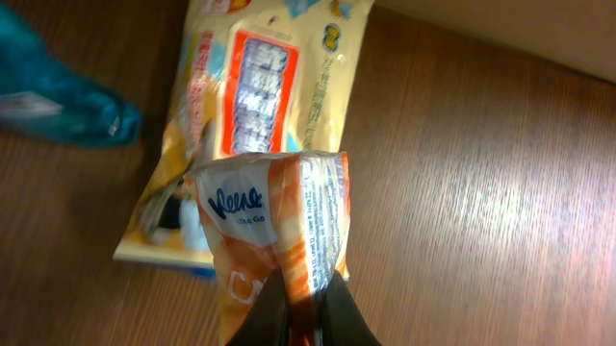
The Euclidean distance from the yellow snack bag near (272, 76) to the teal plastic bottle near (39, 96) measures 11.9 centimeters.
